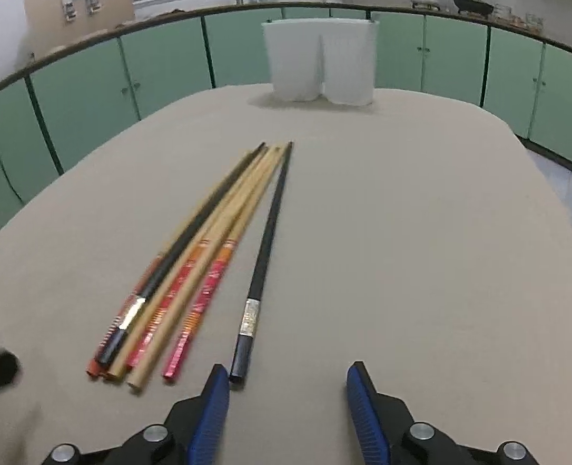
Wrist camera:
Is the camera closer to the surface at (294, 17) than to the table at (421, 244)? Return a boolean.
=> False
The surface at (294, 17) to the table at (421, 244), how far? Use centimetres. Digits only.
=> 198.4
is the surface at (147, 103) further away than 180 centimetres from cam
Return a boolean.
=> False
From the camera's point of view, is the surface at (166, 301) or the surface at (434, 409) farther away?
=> surface at (166, 301)
